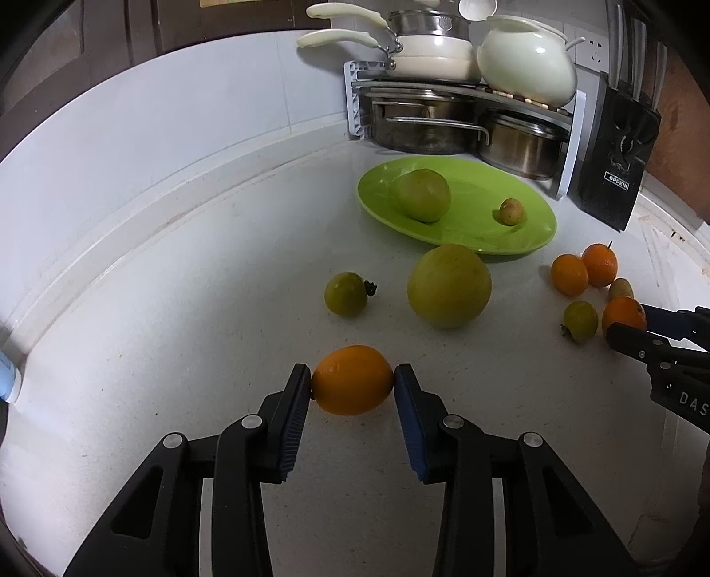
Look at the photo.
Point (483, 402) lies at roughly 13.3 centimetres from the camera.
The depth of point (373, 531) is 9.4 centimetres.
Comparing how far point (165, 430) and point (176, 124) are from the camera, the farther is point (176, 124).
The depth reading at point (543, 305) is 17.4 centimetres.
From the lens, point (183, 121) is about 26.5 centimetres away.
